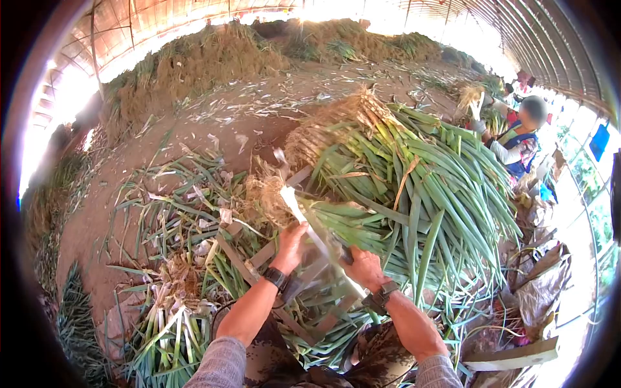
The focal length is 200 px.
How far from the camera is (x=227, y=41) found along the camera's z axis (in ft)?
6.024

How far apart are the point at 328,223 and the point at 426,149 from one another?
16.90 inches

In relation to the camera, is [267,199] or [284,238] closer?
[284,238]

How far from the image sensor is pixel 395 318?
37.3 cm

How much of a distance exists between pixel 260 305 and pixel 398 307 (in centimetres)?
30.9

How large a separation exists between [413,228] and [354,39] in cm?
467.8

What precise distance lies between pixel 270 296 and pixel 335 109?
0.913 meters

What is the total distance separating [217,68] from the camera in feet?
6.505

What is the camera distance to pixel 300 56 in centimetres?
314.5

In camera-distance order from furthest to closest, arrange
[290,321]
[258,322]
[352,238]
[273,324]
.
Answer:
[352,238] → [290,321] → [273,324] → [258,322]

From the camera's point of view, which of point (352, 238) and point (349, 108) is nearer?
point (352, 238)

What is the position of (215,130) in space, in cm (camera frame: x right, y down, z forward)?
(-100.0, -61.3, 154.6)

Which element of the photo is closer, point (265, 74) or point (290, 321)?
point (290, 321)

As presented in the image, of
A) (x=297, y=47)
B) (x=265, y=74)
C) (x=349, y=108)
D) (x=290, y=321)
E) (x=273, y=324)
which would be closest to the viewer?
(x=273, y=324)

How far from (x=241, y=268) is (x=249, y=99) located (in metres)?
1.921

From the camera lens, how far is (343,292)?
0.604 meters

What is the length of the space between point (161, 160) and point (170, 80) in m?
1.227

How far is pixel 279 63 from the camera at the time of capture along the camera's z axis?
2534mm

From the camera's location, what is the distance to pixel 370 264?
1.530 ft

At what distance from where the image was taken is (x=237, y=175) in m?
1.289

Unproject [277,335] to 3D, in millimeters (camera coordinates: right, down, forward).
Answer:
(-129, 379, 438)

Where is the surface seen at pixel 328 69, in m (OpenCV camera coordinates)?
(0.066, -2.216, 2.920)

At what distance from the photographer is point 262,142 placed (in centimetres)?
148.2
